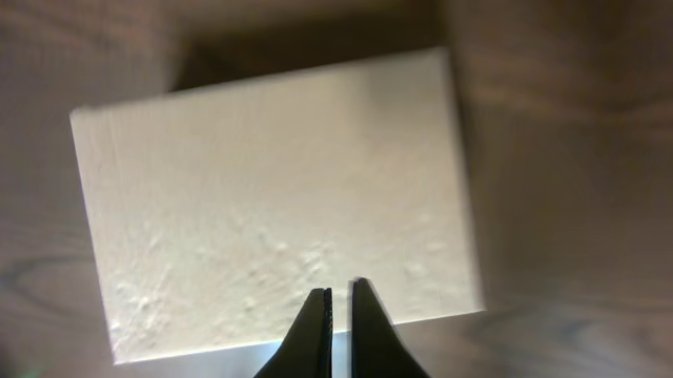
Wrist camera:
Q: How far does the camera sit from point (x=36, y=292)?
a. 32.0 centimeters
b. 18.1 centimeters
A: a.
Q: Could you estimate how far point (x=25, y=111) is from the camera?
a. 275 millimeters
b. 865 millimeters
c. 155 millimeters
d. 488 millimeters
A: a.
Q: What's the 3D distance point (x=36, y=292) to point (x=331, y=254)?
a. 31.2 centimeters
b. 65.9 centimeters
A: a.
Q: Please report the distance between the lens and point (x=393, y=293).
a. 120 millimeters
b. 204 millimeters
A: b.
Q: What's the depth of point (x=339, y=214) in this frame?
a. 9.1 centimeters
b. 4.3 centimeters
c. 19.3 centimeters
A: c.
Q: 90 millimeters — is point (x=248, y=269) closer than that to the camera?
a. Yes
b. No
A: b.
